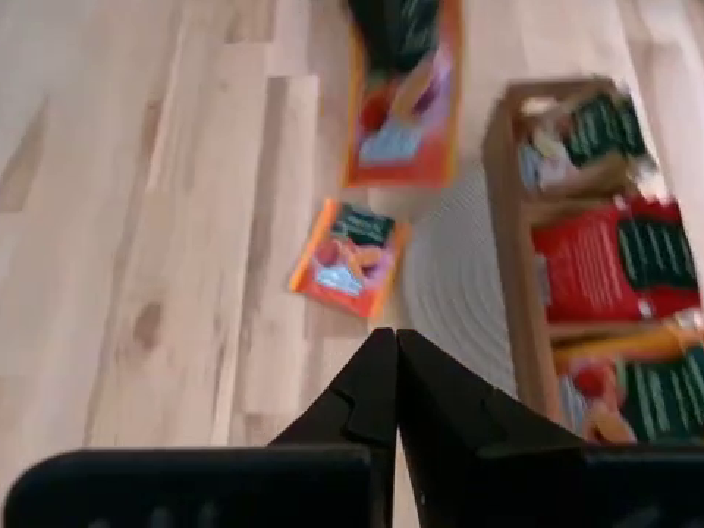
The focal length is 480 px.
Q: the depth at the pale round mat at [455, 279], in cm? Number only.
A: 32
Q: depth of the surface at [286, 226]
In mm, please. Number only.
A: 354
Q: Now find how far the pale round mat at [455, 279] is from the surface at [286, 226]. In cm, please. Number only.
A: 13
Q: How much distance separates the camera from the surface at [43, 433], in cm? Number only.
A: 31
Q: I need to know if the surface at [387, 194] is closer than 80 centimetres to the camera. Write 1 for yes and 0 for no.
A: 1
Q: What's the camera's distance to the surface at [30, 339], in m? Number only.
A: 0.33
